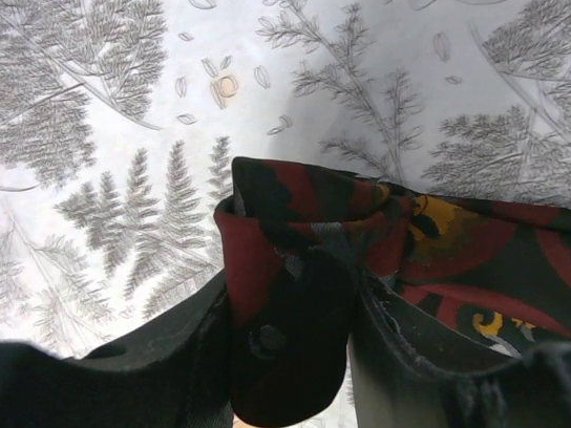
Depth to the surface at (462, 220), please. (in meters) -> approximately 0.146 meters
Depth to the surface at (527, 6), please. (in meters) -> approximately 0.135 meters
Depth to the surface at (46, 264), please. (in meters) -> approximately 0.216 meters
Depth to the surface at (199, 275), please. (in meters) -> approximately 0.192 meters
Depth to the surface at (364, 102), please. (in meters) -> approximately 0.156 meters
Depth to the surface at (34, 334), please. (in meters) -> approximately 0.230 meters
